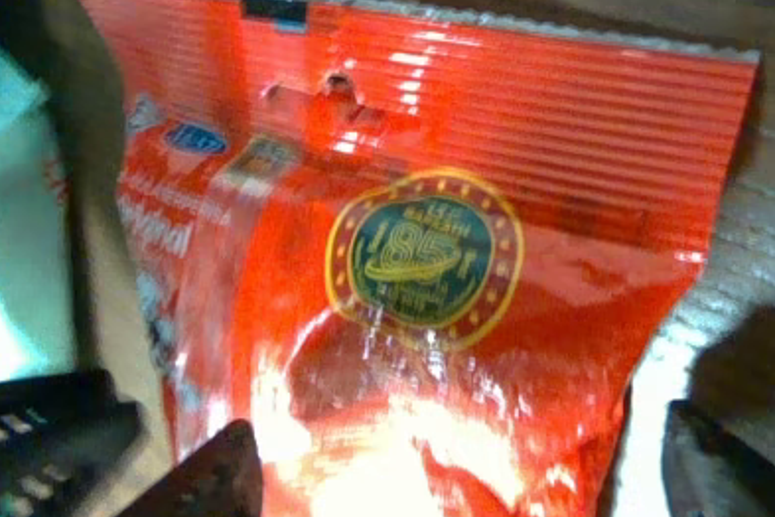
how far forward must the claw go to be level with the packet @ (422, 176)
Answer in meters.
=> 0.022 meters
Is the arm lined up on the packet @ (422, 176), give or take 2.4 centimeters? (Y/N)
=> N
